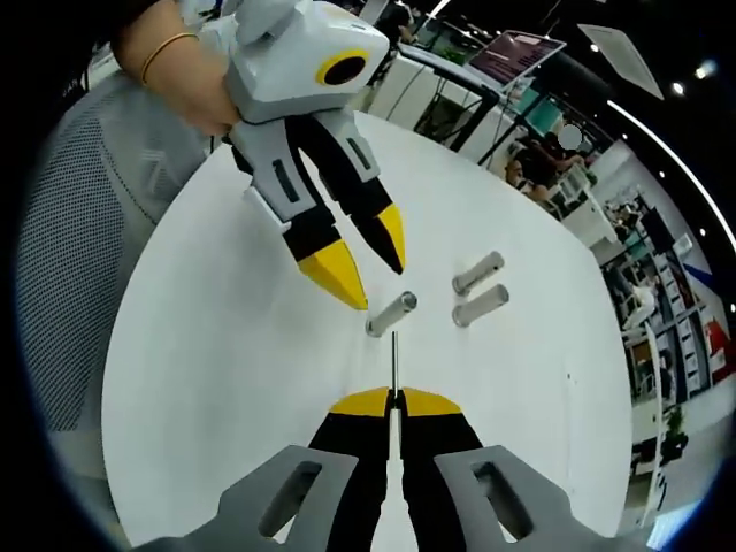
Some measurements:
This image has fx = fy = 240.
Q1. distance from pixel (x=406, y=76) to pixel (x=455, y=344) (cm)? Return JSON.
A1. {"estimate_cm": 189.6}

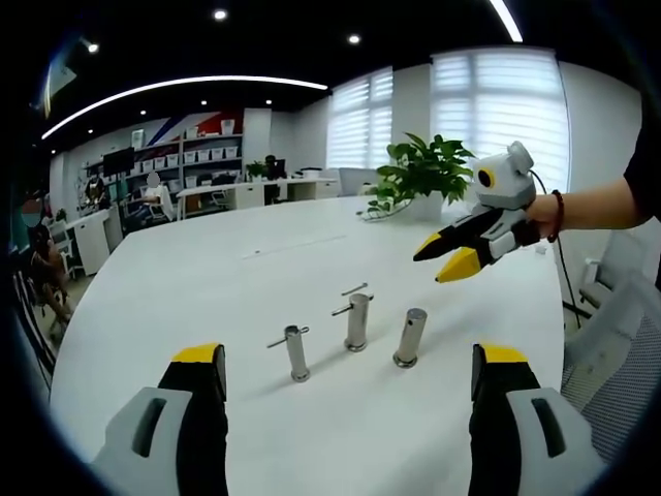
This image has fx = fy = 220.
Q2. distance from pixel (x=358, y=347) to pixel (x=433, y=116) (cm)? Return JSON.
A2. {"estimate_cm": 297.3}

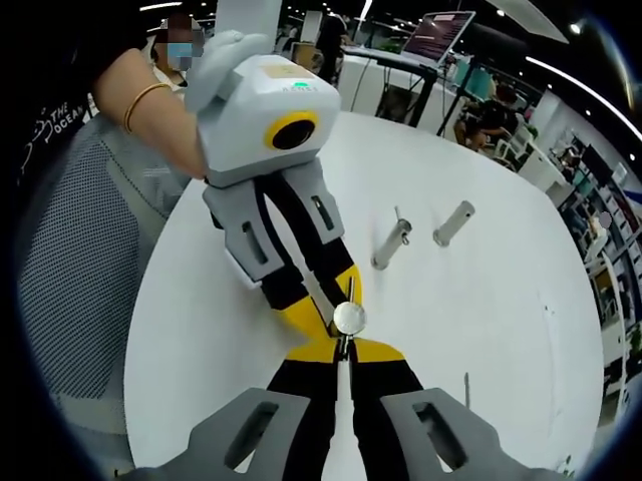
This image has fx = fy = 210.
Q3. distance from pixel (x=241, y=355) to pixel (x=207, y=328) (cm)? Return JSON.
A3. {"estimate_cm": 3.8}

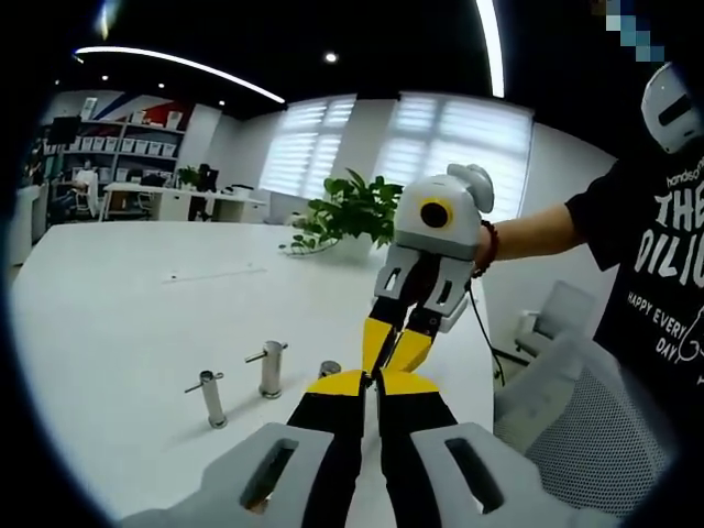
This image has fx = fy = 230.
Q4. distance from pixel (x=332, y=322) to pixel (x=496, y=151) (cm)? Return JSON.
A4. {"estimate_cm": 264.8}

